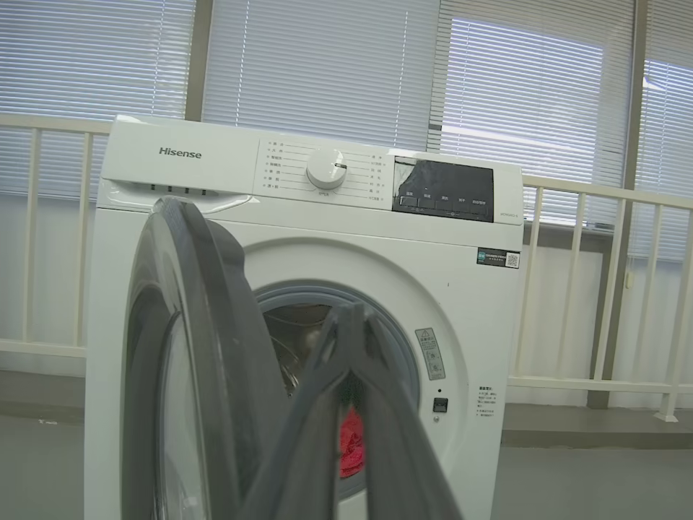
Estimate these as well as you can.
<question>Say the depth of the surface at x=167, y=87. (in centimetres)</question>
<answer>119.3 cm</answer>
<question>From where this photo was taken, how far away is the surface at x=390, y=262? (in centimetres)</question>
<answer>47.7 cm</answer>
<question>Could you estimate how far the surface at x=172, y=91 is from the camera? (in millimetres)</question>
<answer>1195 mm</answer>
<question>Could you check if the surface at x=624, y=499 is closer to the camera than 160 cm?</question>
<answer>yep</answer>
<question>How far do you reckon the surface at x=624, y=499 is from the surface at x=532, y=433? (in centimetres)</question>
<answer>31.7 cm</answer>
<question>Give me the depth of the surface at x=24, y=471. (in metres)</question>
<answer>0.900 m</answer>
